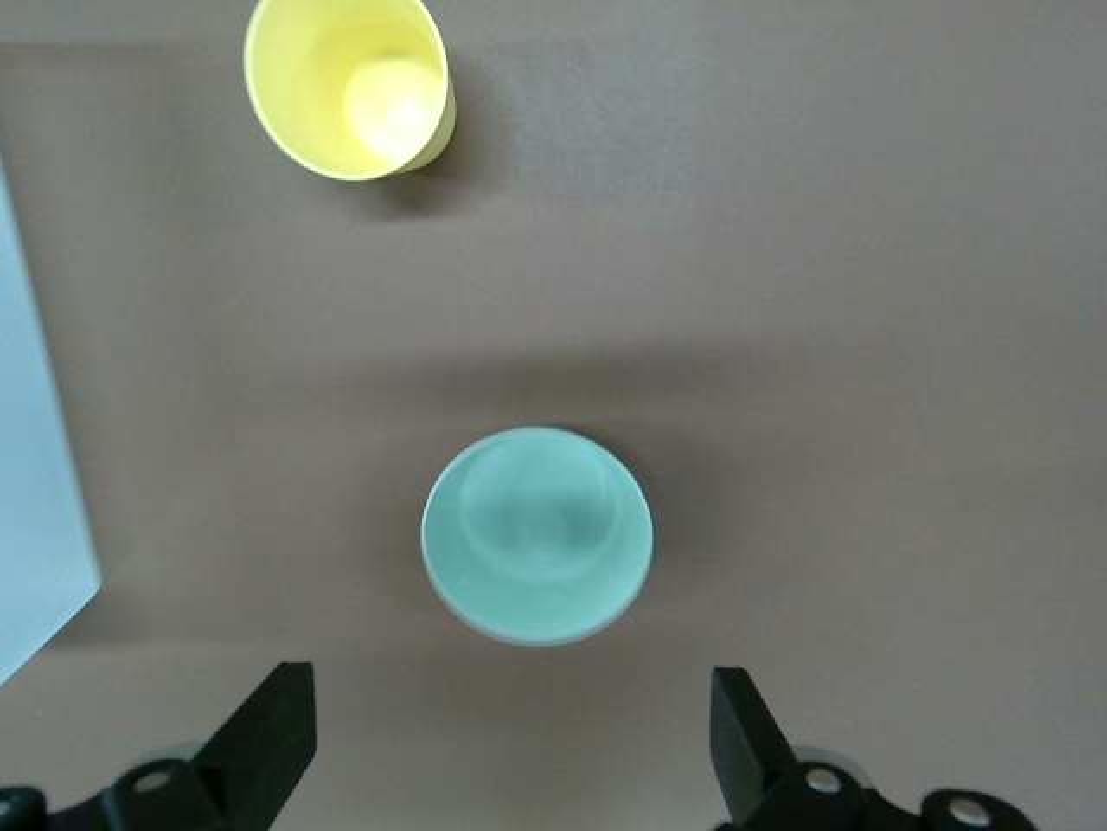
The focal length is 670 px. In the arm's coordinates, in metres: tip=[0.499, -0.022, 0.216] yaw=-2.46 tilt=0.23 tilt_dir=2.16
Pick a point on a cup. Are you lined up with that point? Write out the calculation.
Cup: at (537, 518)
Where the gripper would land: (548, 412)
Error right in the picture ≈ -0.007 m
Error up in the picture ≈ -0.063 m
Picture right, in the arm's axes = (cos(yaw), sin(yaw)) = (cos(-2.46), sin(-2.46)) = (-0.777, -0.630)
Picture up, in the arm's axes = (-sin(yaw), cos(yaw)) = (0.630, -0.777)
Move = error right × picture right + error up × picture up = -0.007 × (-0.777, -0.630) + (-0.063) × (0.630, -0.777) = (-0.034, 0.053) m
Goal = tip + move = (0.499, -0.022) + (-0.034, 0.053) = (0.465, 0.031) m
Distance to move = √((-0.034)² + 0.053²) = 0.063 m
Lined up (within 0.02 m)? 0.063 ≥ 0.02, so no
